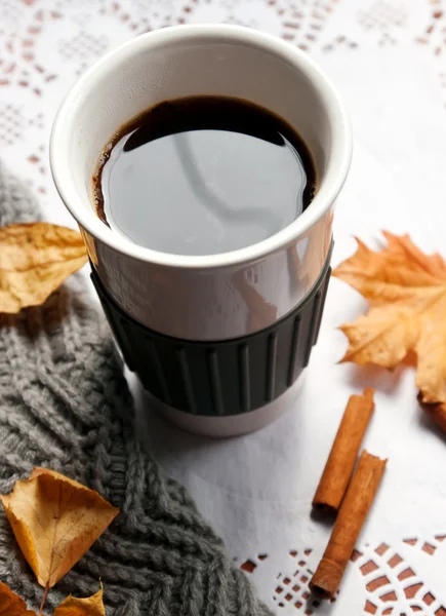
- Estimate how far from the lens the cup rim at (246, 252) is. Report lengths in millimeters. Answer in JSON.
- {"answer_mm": 344}
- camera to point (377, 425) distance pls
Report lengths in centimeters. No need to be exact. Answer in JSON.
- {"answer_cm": 45}
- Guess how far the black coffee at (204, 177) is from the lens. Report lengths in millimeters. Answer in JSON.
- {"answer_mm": 388}
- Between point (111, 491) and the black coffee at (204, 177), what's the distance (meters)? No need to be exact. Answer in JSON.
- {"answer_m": 0.12}
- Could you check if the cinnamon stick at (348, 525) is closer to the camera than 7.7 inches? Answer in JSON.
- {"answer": false}
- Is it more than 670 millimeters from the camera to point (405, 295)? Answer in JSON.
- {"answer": false}
